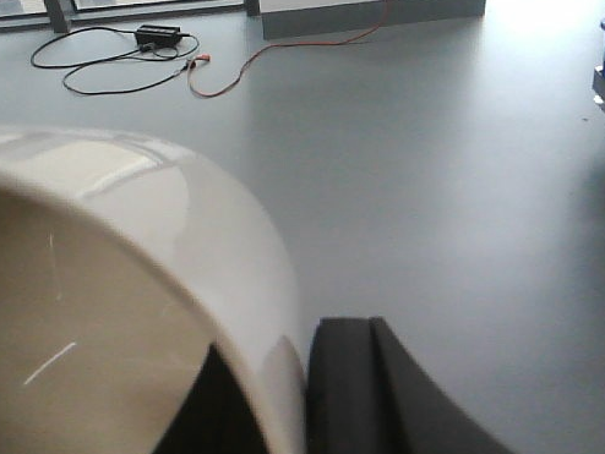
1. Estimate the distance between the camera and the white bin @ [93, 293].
0.18 m
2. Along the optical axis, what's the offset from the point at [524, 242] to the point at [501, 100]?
0.46 m
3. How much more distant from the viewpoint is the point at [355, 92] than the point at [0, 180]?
1.97 m
